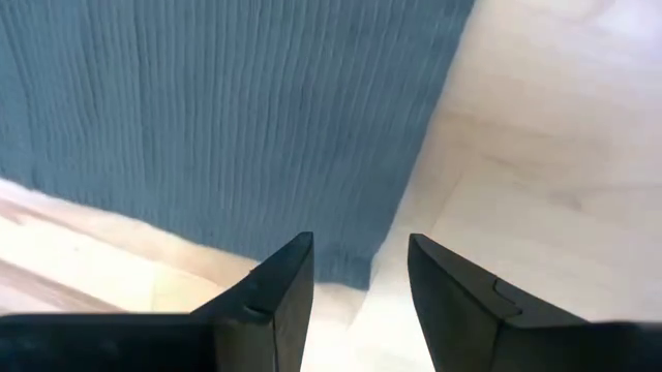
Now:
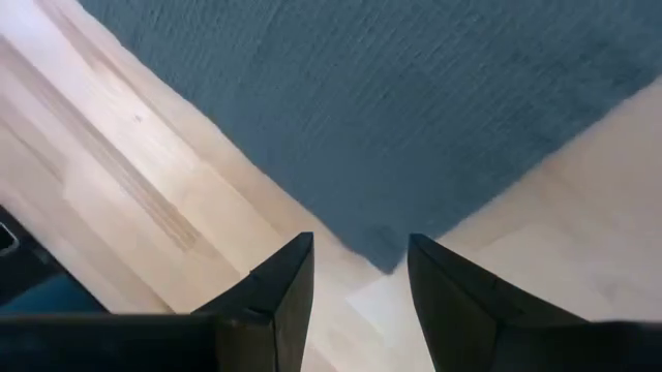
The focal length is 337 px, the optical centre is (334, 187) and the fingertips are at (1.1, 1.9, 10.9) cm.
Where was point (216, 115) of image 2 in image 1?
[142, 212]
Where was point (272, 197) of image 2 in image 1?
[230, 267]
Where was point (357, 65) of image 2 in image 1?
[230, 108]
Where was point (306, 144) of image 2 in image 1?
[229, 201]
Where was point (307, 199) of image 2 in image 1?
[260, 250]
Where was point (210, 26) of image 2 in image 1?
[94, 134]
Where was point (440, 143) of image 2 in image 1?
[338, 141]
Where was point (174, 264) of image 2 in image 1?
out of view
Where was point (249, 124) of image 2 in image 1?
[173, 207]
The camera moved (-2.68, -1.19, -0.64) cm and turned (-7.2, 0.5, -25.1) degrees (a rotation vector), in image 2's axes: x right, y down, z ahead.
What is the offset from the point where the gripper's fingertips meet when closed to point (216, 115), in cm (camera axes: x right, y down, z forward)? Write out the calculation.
Match in image 1: (142, 212)
Lens distortion: small
Without the rotation = (142, 212) rotated by (7.2, -0.5, 25.1) degrees = (152, 85)
Parallax in x = 152 - 216 = -64 px
Pixels from centre = 152 - 334 = -182 px
Depth = (focal length * move right - pixels from centre * move ahead) / parallax = (337 * (-2.68) - (-182) * (-0.64)) / (-64) = (-903.16 - 116.48) / (-64) = -1019.64 / (-64) = 15.9 cm
Right of the camera = (x - centre x) * depth / focal length = (216 - 334) * 15.9 / 337 = -5.6 cm
Down from the camera = (y - centre y) * depth / focal length = (115 - 187) * 15.9 / 337 = -3.4 cm
From the fingertips = (right, down, depth) - fingertips = (-5.6, -3.4, 15.9) - (1.1, 1.9, 10.9) = (-6.7, -5.3, 5.0) cm
Between the fingers? no
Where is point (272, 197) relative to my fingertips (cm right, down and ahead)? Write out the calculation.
Match in image 1: (230, 267)
Lens distortion: small
Without the rotation = (230, 267) rotated by (7.2, -0.5, 25.1) degrees = (213, 173)
Parallax in x = 213 - 272 = -59 px
Pixels from centre = 213 - 334 = -121 px
Depth = (focal length * move right - pixels from centre * move ahead) / parallax = (337 * (-2.68) - (-121) * (-0.64)) / (-59) = (-903.16 - 77.44) / (-59) = -980.6 / (-59) = 16.6 cm
Right of the camera = (x - centre x) * depth / focal length = (272 - 334) * 16.6 / 337 = -3.1 cm
Down from the camera = (y - centre y) * depth / focal length = (197 - 187) * 16.6 / 337 = 0.5 cm
From the fingertips = (right, down, depth) - fingertips = (-3.1, 0.5, 16.6) - (1.1, 1.9, 10.9) = (-4.2, -1.4, 5.7) cm
Between the fingers? no
